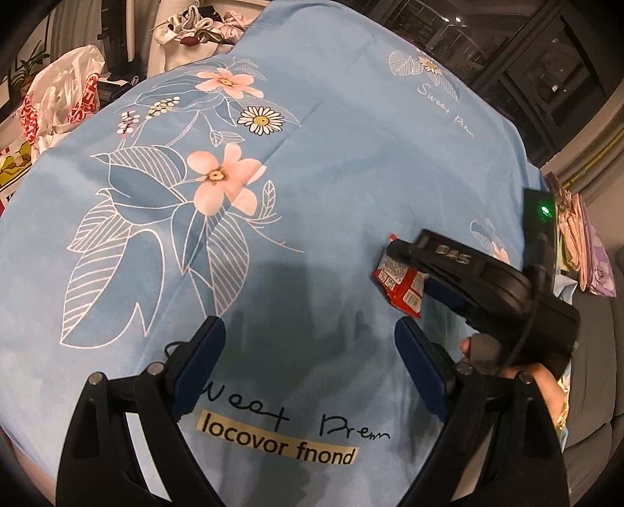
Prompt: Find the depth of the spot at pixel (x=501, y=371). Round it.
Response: around 10 cm

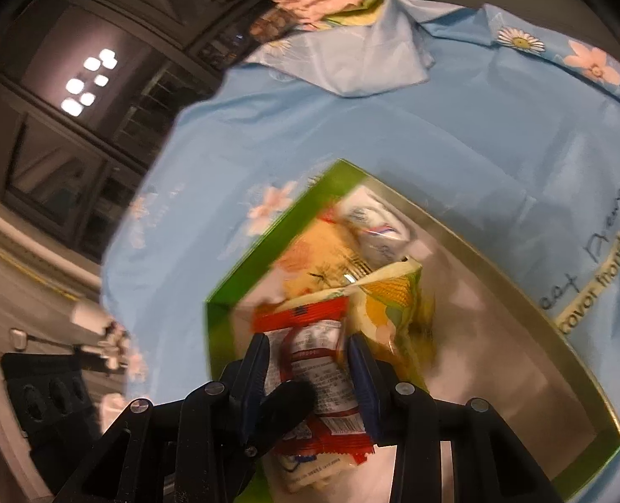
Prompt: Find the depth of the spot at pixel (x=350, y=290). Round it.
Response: around 13 cm

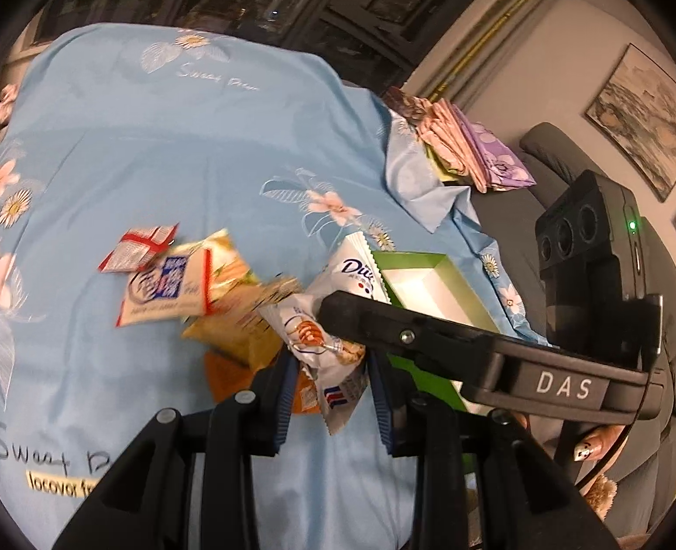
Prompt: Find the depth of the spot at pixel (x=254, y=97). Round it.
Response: around 44 cm

